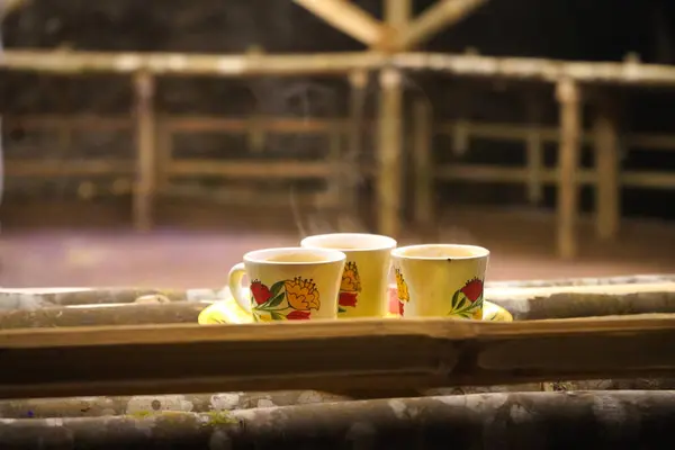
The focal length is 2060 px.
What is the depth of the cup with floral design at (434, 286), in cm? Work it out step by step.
Edges: (391, 255), (489, 255)
Real size ≈ 8.4 cm
Size in pixels = 489 - 391 = 98 px
Distance from the camera = focal length · real size / size in pixels = 2060 · 8.4 / 98 = 176.6 cm
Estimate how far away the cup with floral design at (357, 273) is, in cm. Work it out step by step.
Edges: (300, 245), (397, 245)
Real size ≈ 8.5 cm
Size in pixels = 397 - 300 = 97 px
Distance from the camera = focal length · real size / size in pixels = 2060 · 8.5 / 97 = 180.5 cm
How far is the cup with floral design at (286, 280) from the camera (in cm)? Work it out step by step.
Edges: (228, 283), (340, 283)
Real size ≈ 9.5 cm
Size in pixels = 340 - 228 = 112 px
Distance from the camera = focal length · real size / size in pixels = 2060 · 9.5 / 112 = 174.7 cm
